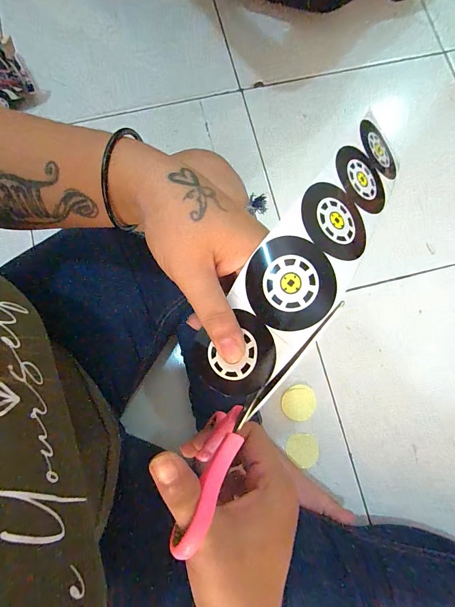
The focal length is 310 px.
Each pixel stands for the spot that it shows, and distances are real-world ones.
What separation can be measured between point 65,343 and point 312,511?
1.166 ft

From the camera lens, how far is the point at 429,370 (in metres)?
0.49

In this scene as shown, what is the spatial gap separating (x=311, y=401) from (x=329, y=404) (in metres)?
0.03

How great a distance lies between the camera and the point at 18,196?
0.705 ft

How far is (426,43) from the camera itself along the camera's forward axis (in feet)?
2.00

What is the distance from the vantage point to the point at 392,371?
489 millimetres

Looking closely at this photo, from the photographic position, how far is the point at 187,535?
148 millimetres

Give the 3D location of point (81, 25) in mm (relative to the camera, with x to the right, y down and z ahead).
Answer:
(-321, -611, 690)

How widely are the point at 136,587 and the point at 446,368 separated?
49.8cm

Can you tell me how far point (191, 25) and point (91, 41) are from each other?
0.24m

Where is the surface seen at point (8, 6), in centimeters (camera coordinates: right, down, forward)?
(-46.0, -62.3, 65.8)

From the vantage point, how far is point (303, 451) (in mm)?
457

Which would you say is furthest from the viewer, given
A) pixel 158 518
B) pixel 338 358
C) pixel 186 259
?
pixel 338 358

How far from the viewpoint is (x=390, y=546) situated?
1.239 ft

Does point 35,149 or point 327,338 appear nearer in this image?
point 35,149

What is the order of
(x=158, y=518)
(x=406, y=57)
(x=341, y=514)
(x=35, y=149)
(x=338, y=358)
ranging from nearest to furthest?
1. (x=35, y=149)
2. (x=158, y=518)
3. (x=341, y=514)
4. (x=338, y=358)
5. (x=406, y=57)

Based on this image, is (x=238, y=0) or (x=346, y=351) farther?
(x=238, y=0)

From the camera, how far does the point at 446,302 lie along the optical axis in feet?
1.66

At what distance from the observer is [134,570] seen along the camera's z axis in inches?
11.86

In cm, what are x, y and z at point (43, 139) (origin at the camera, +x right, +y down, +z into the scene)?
(-12.0, -10.6, 20.3)

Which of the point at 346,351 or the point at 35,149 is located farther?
the point at 346,351

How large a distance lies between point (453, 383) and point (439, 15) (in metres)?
0.73

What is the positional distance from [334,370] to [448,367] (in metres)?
0.18
